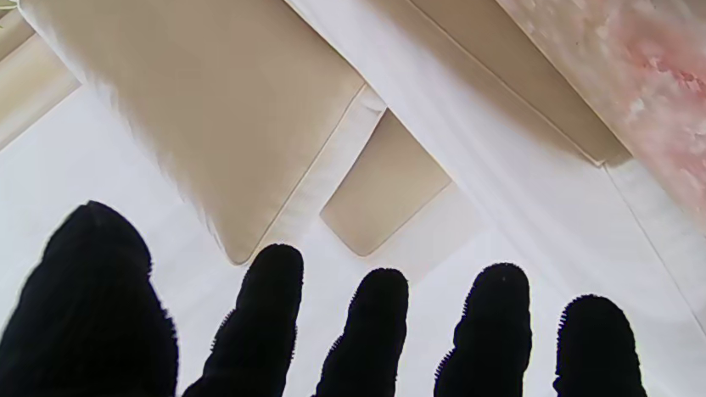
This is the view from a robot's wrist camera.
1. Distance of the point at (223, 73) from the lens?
0.462 m.
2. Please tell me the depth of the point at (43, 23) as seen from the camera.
I'd say 0.468 m.
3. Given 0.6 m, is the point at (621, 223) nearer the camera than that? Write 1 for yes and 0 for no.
1
